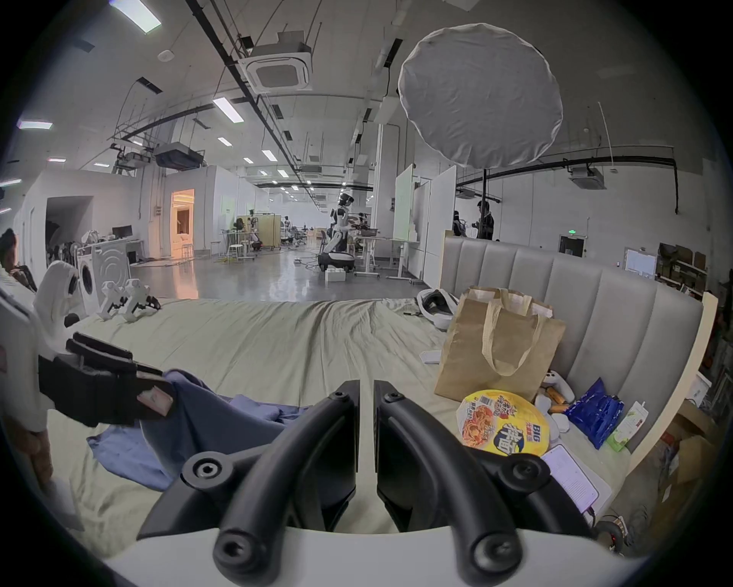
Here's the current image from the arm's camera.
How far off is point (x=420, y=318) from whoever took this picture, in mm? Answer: Maybe 879 millimeters.
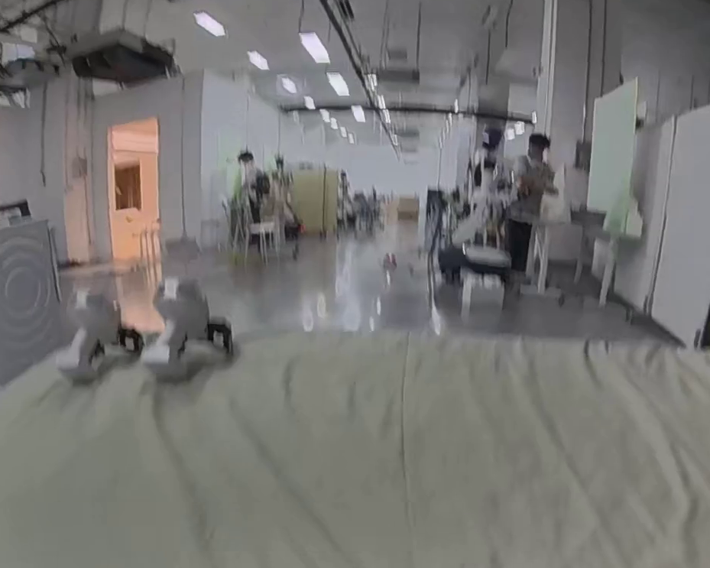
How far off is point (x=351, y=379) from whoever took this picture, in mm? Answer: Maybe 747 millimeters.
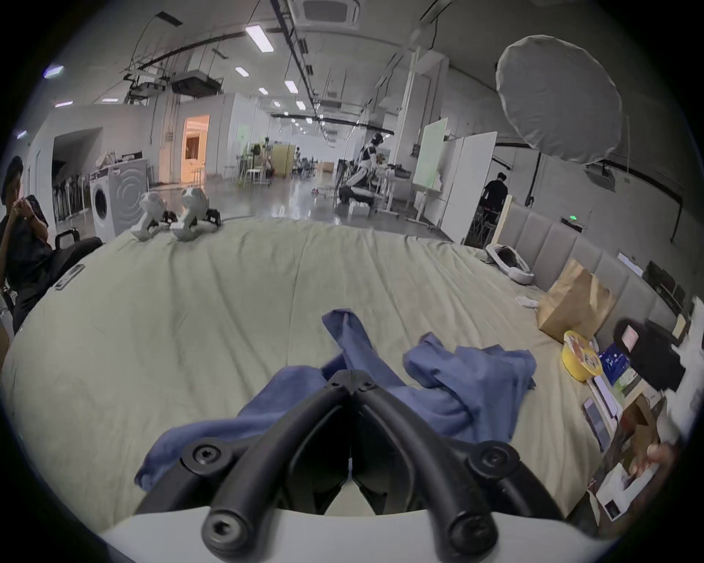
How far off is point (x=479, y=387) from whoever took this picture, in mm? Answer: Maybe 211 millimeters.
